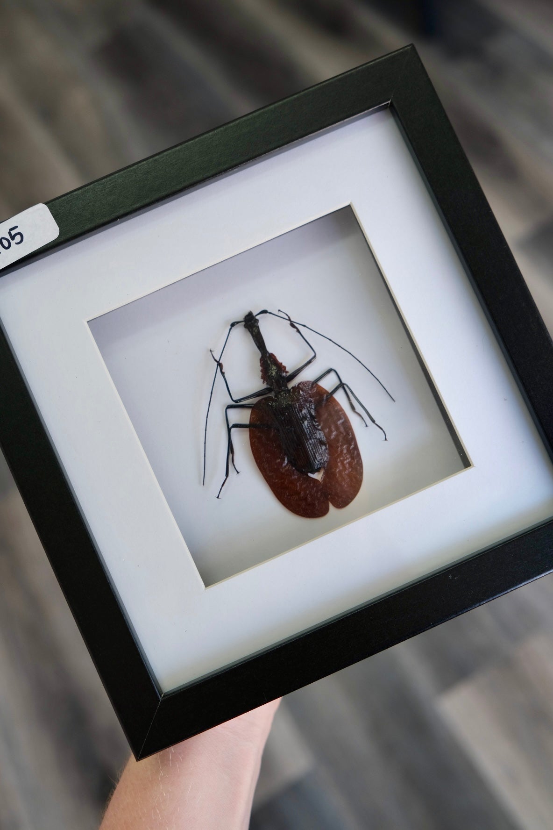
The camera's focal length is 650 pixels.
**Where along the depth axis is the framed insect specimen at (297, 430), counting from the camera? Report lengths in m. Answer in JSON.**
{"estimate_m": 0.236}

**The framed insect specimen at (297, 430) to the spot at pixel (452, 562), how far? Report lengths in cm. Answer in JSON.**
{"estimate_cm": 7.1}

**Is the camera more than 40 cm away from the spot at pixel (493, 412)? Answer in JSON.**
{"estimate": false}

